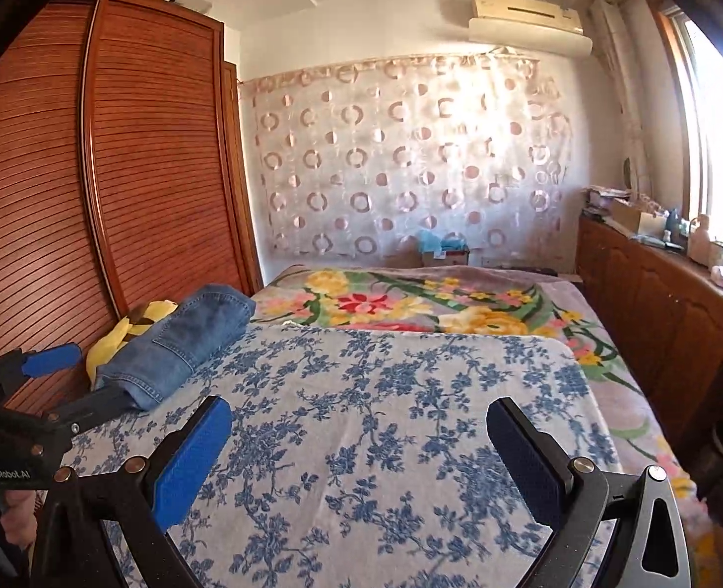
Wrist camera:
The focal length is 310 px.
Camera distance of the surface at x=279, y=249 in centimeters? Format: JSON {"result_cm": 241.3}
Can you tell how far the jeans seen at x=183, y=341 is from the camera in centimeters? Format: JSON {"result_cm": 40.5}
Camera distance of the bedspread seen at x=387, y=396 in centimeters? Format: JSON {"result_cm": 35.2}
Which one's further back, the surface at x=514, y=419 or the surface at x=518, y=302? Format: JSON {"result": "surface at x=518, y=302"}
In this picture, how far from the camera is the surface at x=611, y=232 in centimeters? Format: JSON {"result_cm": 137.1}
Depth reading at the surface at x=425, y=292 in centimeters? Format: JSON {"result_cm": 128.6}
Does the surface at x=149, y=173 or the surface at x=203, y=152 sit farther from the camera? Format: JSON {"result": "surface at x=203, y=152"}
